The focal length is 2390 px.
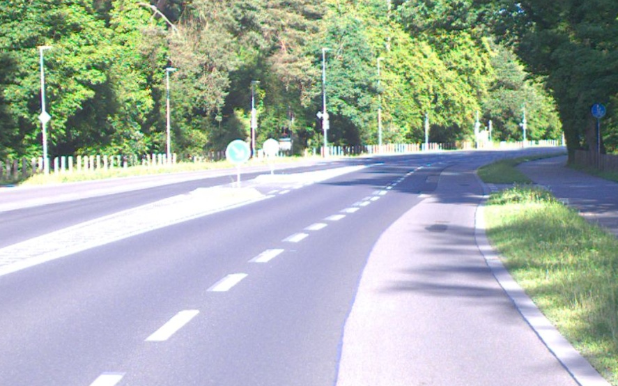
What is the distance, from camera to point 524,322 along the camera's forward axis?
771 inches

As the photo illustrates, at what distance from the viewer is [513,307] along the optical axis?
21.6 meters

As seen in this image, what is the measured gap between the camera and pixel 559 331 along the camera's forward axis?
1899cm

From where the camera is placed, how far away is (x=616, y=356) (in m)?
16.7

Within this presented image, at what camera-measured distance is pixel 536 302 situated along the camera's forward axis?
22.4m

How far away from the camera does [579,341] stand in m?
18.1

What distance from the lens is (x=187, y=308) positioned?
20624mm

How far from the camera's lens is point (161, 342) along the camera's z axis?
1737 centimetres
